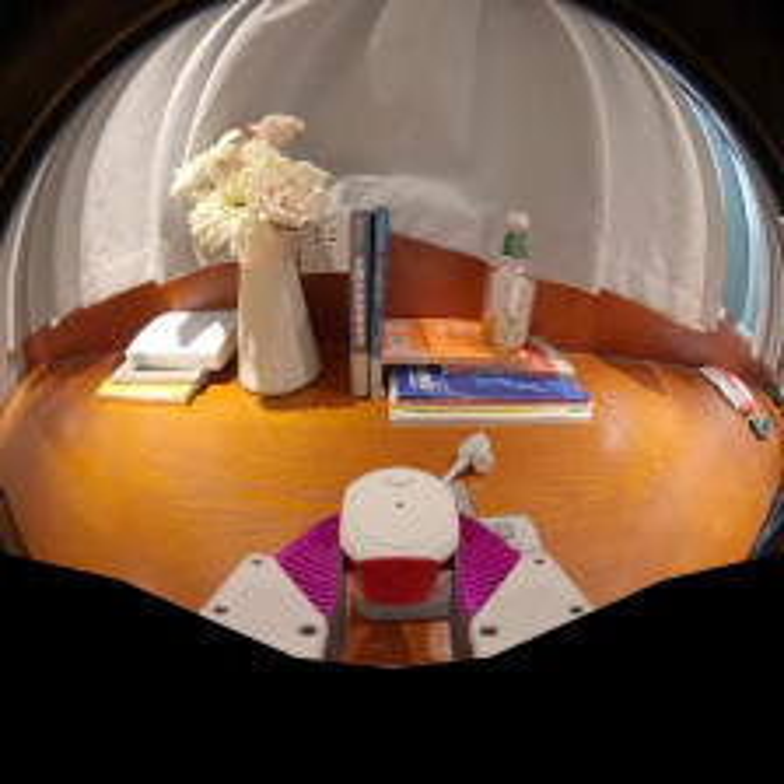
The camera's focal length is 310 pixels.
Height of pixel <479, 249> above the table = 18.5 cm.
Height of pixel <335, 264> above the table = 15.4 cm.
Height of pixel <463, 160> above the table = 34.5 cm.
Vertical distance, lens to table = 23.2 cm.
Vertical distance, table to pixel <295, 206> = 24.5 cm.
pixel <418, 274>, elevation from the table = 13.3 cm.
